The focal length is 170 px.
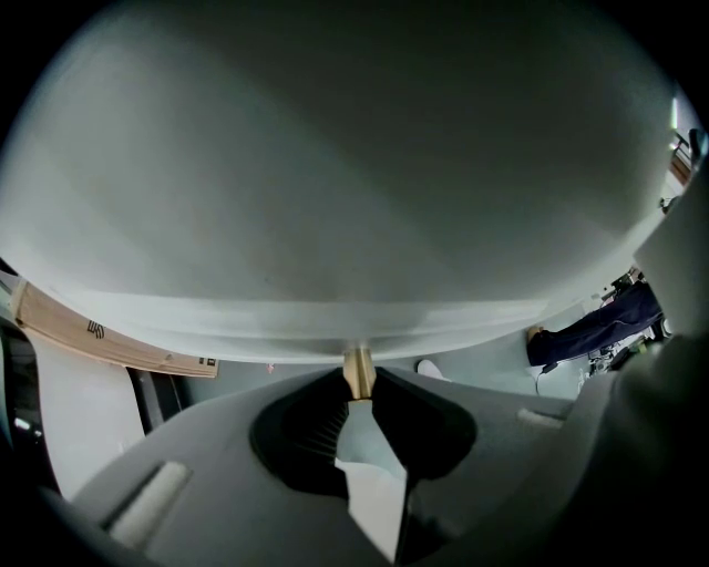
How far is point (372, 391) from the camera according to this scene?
91 millimetres

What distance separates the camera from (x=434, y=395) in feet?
0.193
